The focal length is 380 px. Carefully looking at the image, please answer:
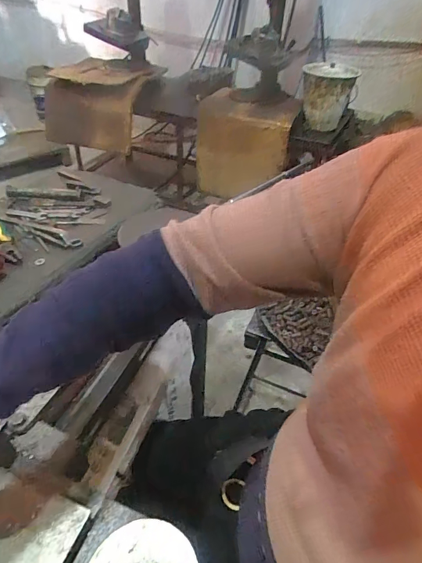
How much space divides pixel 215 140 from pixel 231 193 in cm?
31.5

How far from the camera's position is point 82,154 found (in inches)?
105.32

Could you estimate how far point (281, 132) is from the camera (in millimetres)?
1723

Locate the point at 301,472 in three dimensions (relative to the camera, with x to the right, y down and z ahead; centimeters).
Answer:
(7.8, 16.3, 32.2)

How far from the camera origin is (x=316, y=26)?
2209mm

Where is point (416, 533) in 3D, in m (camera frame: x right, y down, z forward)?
(0.110, 0.134, 0.201)

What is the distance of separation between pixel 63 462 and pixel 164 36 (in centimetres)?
270.2

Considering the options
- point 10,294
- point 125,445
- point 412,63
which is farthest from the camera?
point 412,63

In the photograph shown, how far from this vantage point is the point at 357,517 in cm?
24.9

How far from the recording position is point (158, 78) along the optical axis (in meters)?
2.15

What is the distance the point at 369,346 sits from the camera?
24.5cm

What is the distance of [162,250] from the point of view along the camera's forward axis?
0.32 m

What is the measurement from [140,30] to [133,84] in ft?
1.25

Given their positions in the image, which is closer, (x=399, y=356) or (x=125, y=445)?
(x=399, y=356)

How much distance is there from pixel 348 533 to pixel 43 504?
0.930 feet

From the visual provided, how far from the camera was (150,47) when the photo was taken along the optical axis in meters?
2.21

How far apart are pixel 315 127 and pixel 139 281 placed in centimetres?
169.9

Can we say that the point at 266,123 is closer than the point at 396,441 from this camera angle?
No

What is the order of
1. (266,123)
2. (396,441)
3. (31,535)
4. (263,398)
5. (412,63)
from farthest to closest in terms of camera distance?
(412,63), (266,123), (263,398), (31,535), (396,441)

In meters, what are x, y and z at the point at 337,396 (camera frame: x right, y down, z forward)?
(0.094, 0.086, 0.279)

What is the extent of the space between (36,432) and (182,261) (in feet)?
0.94

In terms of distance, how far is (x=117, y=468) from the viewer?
1.879ft

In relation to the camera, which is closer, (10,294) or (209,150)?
(10,294)
